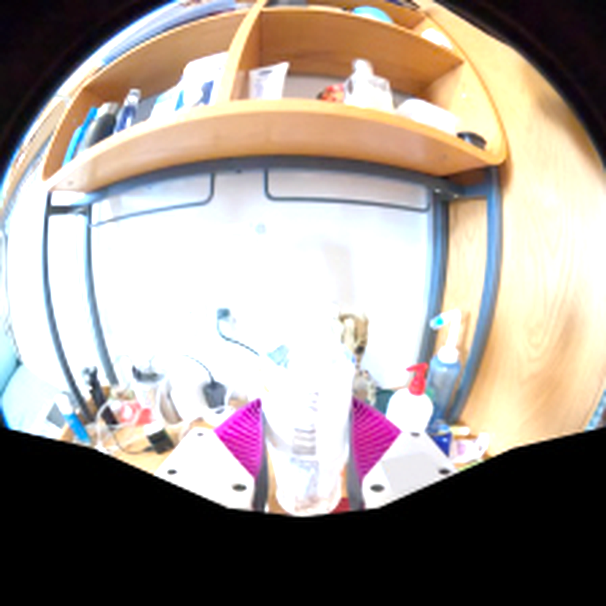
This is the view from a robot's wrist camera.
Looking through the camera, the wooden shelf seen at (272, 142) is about 25.3 cm away.
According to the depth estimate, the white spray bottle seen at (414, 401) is 31.2 cm from the camera.
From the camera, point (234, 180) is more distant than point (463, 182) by 9.4 cm.
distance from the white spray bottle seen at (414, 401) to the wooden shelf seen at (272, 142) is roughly 42.3 cm
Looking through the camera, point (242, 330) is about 49.5 cm away.
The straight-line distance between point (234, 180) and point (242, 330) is 32.1 cm.
